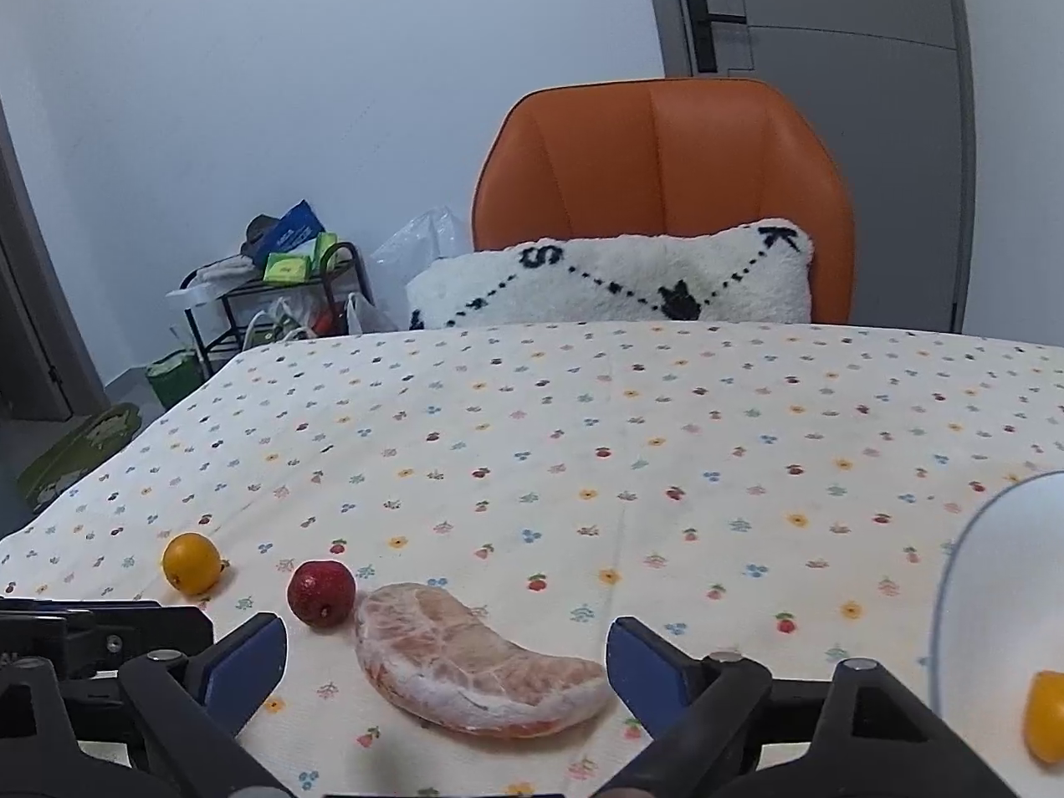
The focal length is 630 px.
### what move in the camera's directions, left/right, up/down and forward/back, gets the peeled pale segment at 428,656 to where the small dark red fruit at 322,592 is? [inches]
1.5 to the left, 0.5 up, 1.5 forward

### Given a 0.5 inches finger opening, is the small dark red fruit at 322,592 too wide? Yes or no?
yes

